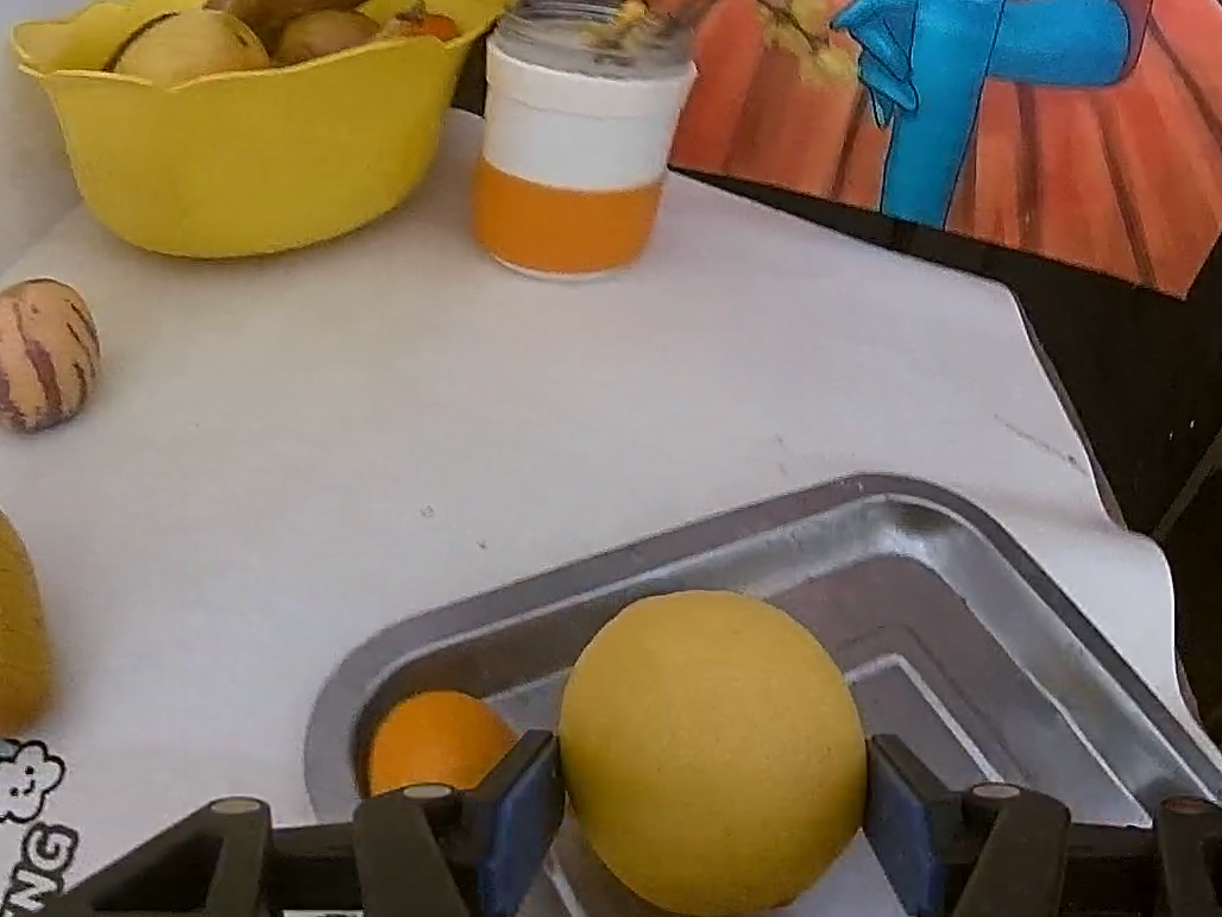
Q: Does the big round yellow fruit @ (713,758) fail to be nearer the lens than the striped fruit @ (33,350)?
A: No.
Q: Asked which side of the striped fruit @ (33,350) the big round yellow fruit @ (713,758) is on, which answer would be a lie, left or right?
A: Left.
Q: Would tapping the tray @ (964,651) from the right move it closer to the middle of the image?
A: Yes.
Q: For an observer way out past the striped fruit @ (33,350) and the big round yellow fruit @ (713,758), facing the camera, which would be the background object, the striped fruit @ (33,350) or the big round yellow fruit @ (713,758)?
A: The big round yellow fruit.
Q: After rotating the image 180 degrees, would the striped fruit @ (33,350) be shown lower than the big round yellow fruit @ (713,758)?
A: Yes.
